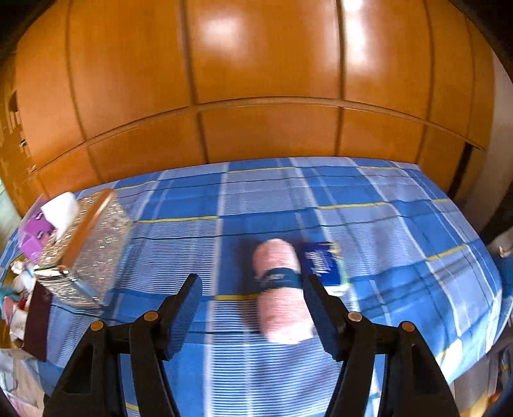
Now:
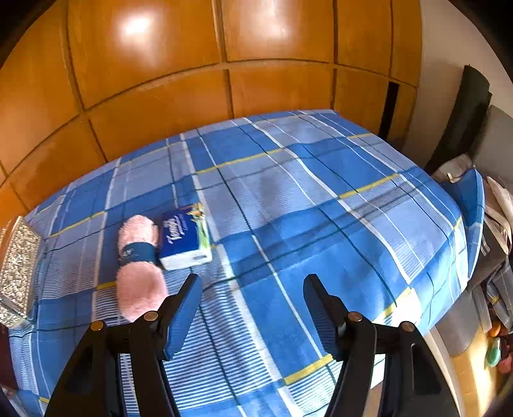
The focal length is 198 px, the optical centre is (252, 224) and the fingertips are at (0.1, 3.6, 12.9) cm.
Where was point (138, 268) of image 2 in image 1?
[294, 294]
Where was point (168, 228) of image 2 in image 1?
[311, 260]
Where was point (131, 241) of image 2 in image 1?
[281, 265]
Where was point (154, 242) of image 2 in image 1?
[299, 270]
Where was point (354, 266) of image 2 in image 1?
[431, 316]
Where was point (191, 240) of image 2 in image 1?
[335, 276]
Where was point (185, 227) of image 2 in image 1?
[331, 264]
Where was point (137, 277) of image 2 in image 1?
[292, 302]
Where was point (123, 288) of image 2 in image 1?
[275, 311]
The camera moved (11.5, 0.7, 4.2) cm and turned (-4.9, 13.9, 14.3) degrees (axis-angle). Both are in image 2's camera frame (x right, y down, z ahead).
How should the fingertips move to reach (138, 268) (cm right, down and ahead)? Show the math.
Match in image 1: (294, 294)
Lens distortion: too large to triangulate
Depth by eye ≈ 16.0 cm
Right of the camera ≈ -10.6 cm
Down from the camera ≈ 4.1 cm
From the fingertips = (right, down, depth) - fingertips = (-10.6, 4.1, 16.0) - (0.1, 3.6, 12.9) = (-10.7, 0.5, 3.1) cm
Between the fingers? no
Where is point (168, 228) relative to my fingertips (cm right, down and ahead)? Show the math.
Match in image 1: (311, 260)
Lens distortion: too large to triangulate
Depth by eye ≈ 20.4 cm
Right of the camera ≈ -9.2 cm
Down from the camera ≈ 0.4 cm
From the fingertips = (right, down, depth) - fingertips = (-9.2, 0.4, 20.4) - (0.1, 3.6, 12.9) = (-9.3, -3.2, 7.5) cm
Between the fingers? no
